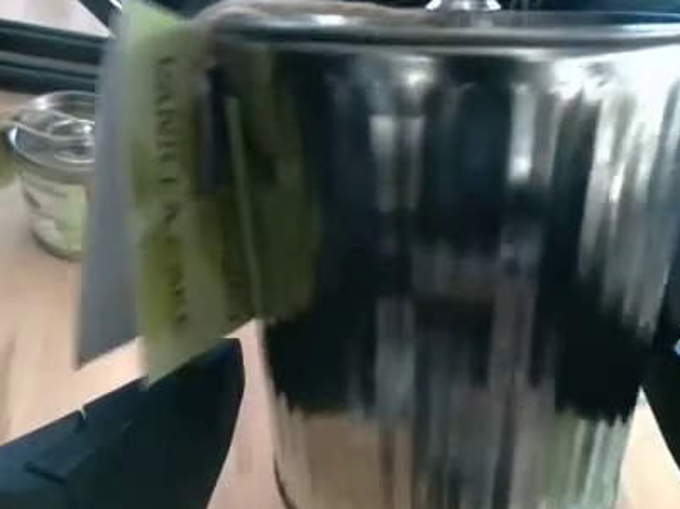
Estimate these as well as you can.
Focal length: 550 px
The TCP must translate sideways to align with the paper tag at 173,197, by four centimetres left.
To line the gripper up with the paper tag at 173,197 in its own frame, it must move four centimetres up.
